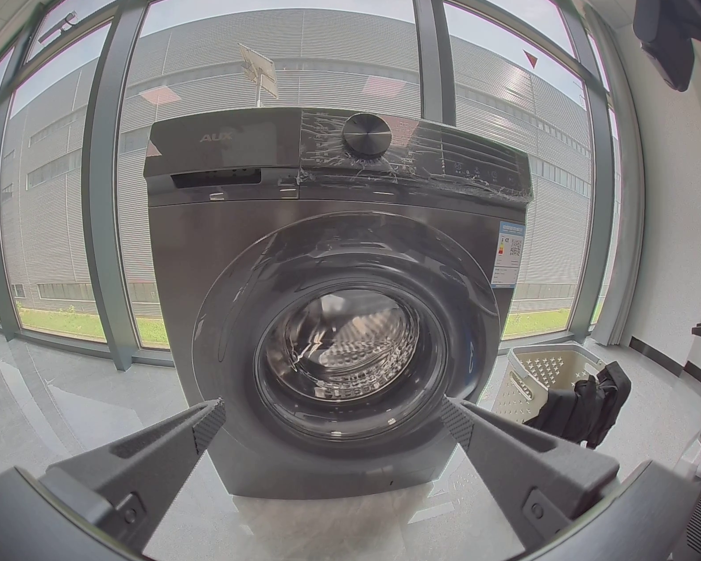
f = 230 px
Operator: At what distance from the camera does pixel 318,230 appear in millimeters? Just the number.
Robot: 254
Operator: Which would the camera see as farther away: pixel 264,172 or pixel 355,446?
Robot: pixel 355,446
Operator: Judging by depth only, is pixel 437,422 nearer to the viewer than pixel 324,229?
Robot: Nope
